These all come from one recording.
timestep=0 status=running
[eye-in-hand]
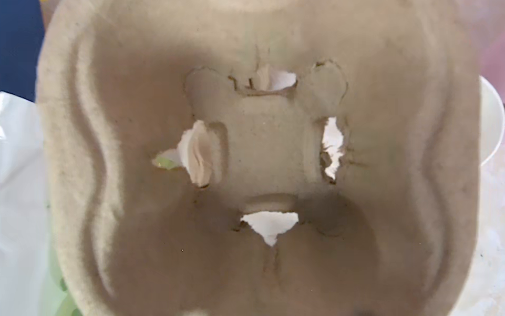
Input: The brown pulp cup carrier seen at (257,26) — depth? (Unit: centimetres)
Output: Around 9.6 centimetres.
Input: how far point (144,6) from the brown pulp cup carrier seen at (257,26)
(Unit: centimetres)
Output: Approximately 2.9 centimetres.
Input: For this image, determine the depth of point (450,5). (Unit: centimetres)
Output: Point (450,5) sits about 8.0 centimetres away.
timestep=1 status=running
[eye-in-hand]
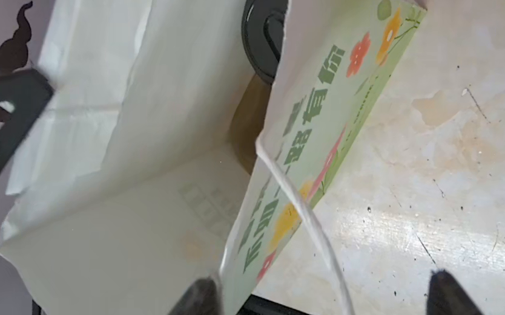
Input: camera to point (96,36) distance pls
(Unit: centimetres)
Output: About 21.3 centimetres from the camera.
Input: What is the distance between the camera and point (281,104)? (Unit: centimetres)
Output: About 14.8 centimetres.
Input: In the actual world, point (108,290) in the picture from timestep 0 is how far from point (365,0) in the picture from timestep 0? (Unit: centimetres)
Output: The distance is about 9.4 centimetres.
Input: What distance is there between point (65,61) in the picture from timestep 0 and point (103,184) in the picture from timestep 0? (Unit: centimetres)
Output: About 2.9 centimetres apart.
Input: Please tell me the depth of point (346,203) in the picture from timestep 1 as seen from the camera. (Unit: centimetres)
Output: Somewhere near 42.6 centimetres.
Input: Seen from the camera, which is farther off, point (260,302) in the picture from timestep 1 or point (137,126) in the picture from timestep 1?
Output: Point (260,302) in the picture from timestep 1, it's more distant.
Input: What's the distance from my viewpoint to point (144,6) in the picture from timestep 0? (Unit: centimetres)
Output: 9.3 centimetres.
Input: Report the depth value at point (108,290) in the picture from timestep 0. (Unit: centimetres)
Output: 9.2 centimetres.
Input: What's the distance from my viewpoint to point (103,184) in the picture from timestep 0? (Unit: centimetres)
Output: Maybe 9.2 centimetres.
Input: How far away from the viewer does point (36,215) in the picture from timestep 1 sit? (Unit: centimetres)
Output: Around 26.0 centimetres.
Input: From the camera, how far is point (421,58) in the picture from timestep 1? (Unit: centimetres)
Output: 35.1 centimetres or so.
